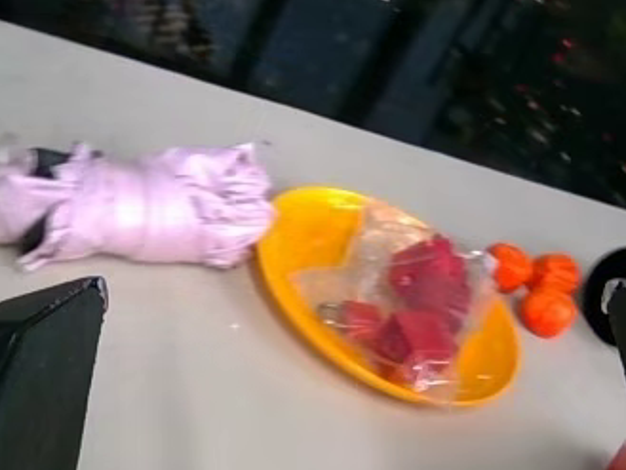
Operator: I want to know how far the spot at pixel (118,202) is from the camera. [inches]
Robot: 14
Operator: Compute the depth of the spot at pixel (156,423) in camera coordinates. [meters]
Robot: 0.34
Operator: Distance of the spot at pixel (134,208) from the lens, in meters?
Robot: 0.37
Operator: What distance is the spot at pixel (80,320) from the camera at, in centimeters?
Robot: 9
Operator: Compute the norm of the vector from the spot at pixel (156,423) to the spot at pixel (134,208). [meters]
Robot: 0.10
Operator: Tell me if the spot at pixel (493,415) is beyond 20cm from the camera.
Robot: yes
